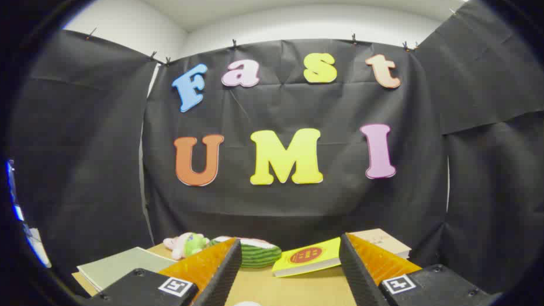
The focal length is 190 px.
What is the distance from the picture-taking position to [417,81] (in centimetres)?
78.0

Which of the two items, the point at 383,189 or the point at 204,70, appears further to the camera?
the point at 204,70

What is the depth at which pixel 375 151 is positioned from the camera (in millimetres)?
815

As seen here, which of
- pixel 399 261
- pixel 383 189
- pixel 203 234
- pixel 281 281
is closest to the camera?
pixel 399 261

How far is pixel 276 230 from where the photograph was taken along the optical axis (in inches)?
33.91

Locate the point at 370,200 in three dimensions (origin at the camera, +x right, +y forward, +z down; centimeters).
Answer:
(47.6, 80.1, 26.0)

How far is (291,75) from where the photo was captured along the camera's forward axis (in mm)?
930

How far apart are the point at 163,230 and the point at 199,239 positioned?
0.424 m

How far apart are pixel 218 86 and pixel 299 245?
3.594 feet

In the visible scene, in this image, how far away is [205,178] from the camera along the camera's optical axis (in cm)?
95.4

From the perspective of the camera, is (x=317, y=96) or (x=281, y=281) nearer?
(x=281, y=281)

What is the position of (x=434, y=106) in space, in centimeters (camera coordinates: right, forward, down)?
(92.8, 74.6, -33.2)

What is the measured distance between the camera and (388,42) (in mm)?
879

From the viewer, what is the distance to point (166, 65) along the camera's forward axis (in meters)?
1.130

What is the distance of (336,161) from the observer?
0.850 meters

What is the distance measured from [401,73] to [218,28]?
148.3 centimetres

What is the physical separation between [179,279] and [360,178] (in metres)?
0.879

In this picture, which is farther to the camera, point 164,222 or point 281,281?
point 164,222

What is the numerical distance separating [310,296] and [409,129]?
38.61 inches

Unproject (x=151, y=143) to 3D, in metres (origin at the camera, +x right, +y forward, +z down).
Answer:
(-0.752, 0.989, -0.078)

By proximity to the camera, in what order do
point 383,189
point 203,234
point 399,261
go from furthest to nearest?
1. point 203,234
2. point 383,189
3. point 399,261

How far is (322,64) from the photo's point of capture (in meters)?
0.898

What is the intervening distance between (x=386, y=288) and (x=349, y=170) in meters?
0.839
